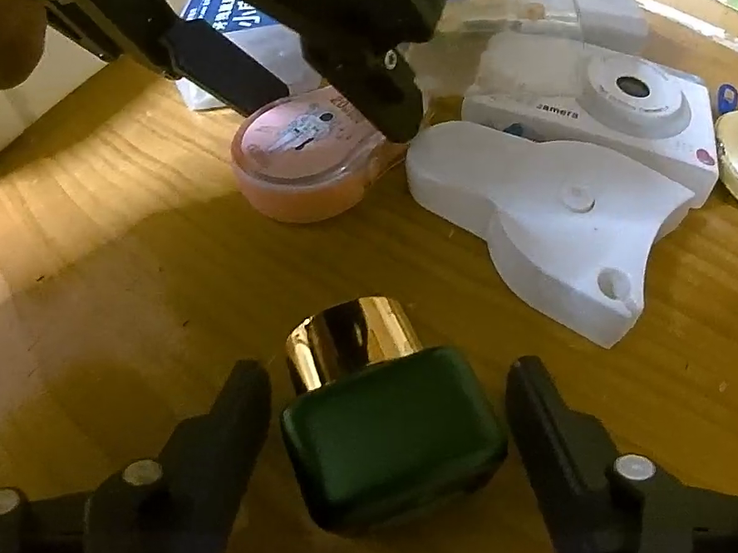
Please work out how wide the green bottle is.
0.037 m
